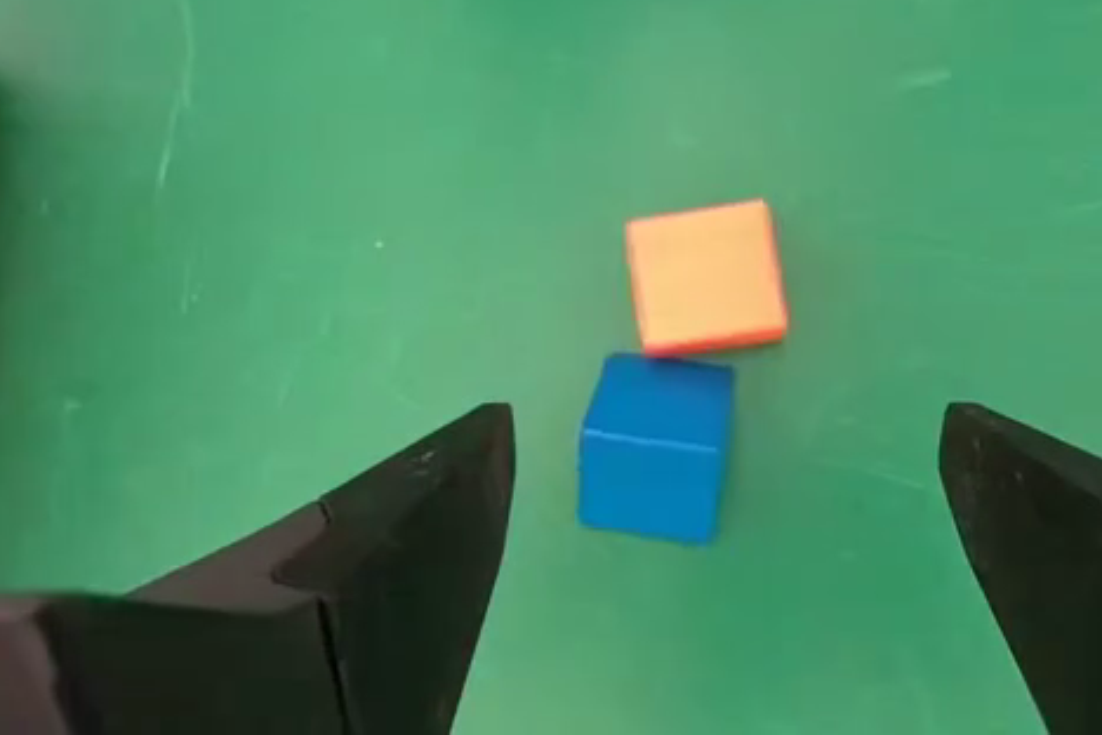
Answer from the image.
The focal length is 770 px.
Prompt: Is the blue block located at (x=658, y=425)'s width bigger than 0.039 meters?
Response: No.

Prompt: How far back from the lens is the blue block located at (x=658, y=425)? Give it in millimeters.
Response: Around 156 millimeters.

